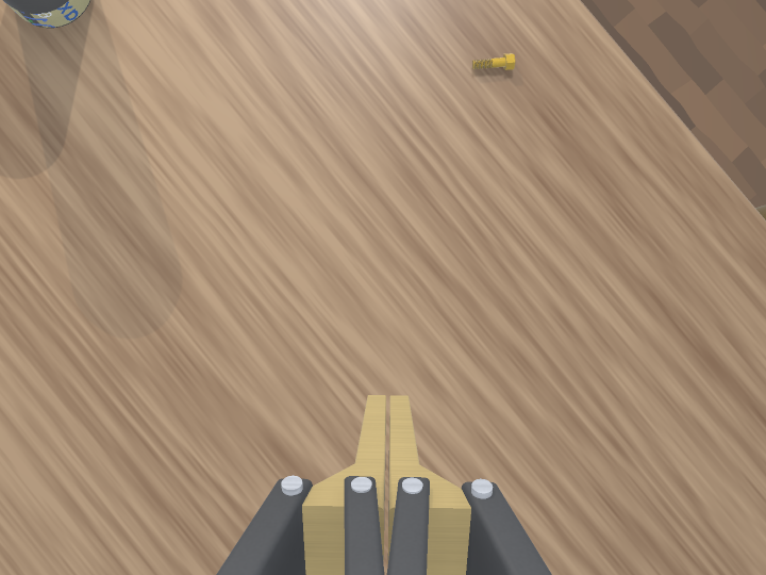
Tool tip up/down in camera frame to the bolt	up
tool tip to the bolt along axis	292 mm
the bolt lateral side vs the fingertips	right
